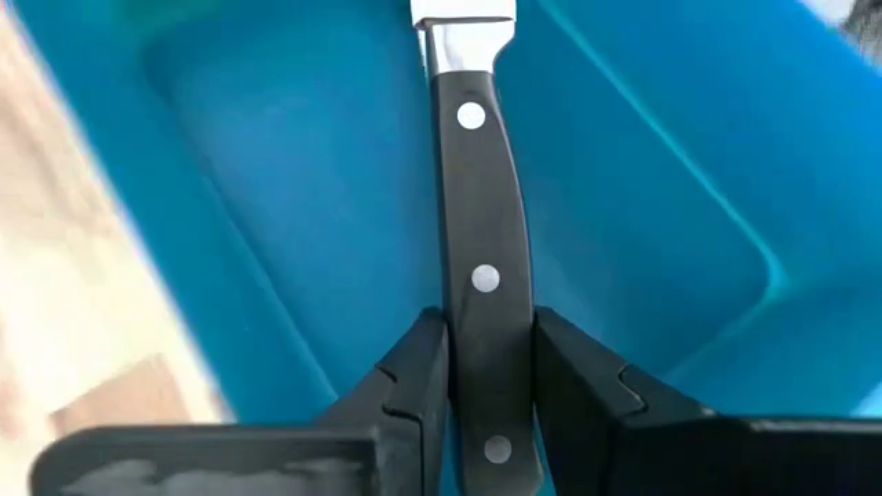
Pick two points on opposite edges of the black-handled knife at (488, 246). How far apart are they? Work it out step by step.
Actual span: about 1.8 cm
Opposite edges: (442, 249), (526, 244)
Span in pixels = sqrt((526 - 442)^2 + (249 - 244)^2) = 84 px
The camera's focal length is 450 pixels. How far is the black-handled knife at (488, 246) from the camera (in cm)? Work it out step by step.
Distance from the camera = focal length * actual span / span in pixels = 450 * 1.8 / 84 = 9.6 cm
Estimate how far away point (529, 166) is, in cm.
18.8
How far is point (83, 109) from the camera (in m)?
0.112
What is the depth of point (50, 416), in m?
0.145
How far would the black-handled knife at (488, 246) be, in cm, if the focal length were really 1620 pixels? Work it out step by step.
Distance from the camera = focal length * actual span / span in pixels = 1620 * 1.8 / 84 = 34.7 cm
